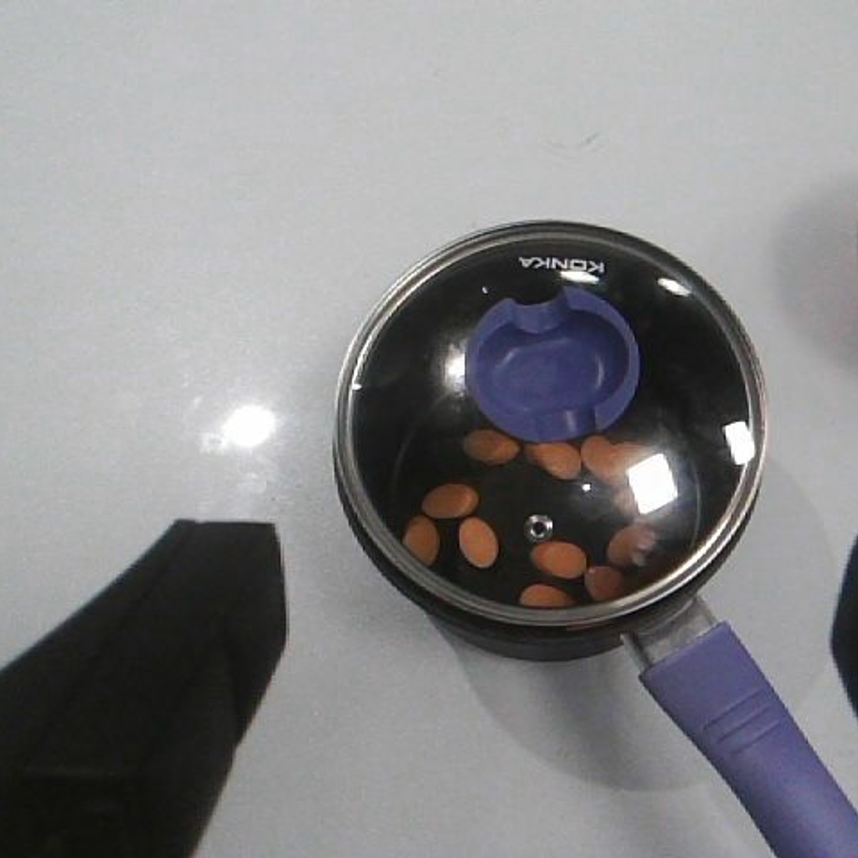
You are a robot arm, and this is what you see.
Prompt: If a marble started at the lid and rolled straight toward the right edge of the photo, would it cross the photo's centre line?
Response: no

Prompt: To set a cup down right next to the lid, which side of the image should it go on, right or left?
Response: right

